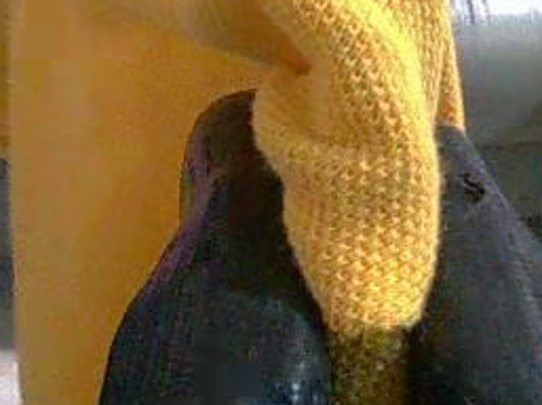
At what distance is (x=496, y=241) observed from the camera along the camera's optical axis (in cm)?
6.5

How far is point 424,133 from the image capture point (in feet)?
0.206

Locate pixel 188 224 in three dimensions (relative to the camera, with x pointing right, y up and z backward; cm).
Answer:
(-0.7, -0.2, -6.9)

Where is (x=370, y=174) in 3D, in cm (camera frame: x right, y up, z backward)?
(0.7, 0.2, -6.1)

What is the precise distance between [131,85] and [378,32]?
0.170 feet

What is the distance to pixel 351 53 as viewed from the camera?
0.062m

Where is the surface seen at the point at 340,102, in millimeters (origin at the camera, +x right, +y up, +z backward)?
(5, 7, -62)

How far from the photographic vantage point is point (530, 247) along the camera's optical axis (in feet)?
0.218

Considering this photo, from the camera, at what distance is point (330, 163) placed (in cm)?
6.2

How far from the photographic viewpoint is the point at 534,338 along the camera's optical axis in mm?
60

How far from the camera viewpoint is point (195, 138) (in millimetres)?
78

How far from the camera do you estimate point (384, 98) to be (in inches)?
2.43

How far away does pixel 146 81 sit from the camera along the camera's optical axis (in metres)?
0.104
